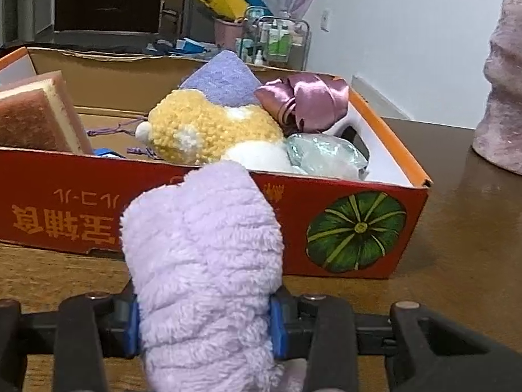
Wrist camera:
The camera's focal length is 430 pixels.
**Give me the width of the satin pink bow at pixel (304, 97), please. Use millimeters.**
about 43 millimeters

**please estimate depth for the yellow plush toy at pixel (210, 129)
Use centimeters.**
about 29.1 centimeters

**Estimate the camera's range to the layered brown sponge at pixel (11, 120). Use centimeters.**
about 19.7 centimeters

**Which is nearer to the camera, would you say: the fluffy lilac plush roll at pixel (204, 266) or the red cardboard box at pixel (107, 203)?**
the fluffy lilac plush roll

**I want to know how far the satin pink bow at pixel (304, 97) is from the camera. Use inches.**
about 11.3 inches

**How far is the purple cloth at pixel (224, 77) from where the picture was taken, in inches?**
about 14.9 inches

